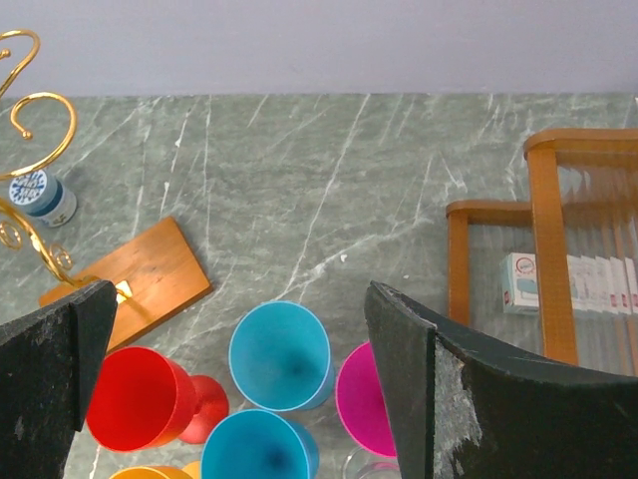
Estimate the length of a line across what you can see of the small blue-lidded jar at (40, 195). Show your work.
True size ≈ 8.8 cm
Edges: (18, 177), (69, 219)
Apparent size = √((69 - 18)² + (219 - 177)²) = 66 px
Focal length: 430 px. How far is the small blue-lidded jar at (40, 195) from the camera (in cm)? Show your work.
Distance from the camera = focal length × true size / apparent size = 430 × 8.8 / 66 = 57.3 cm
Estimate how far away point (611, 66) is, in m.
0.511
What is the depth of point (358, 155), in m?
0.582
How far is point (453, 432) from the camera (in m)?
0.085
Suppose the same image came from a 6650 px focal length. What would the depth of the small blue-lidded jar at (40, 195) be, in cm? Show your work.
Distance from the camera = focal length × true size / apparent size = 6650 × 8.8 / 66 = 886.7 cm
